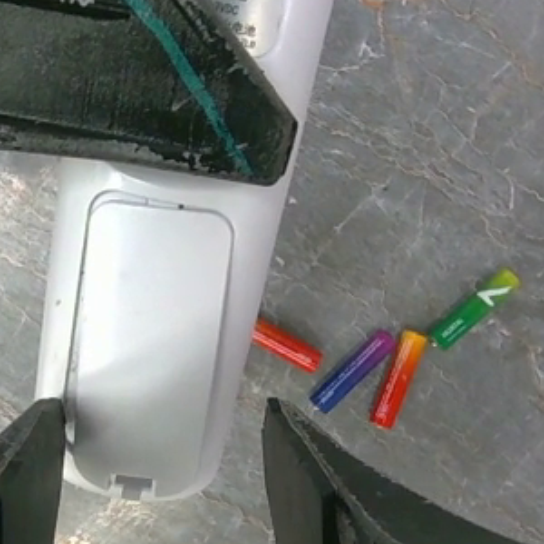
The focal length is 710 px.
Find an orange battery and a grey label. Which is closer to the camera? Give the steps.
Orange battery: at (405, 359), depth: about 30.0 cm
Grey label: at (249, 2), depth: about 11.6 cm
Comparison: 11.6 < 30.0
Closer to the camera: grey label
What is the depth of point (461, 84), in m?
0.29
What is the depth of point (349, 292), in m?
0.31
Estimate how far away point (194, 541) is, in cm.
32.1
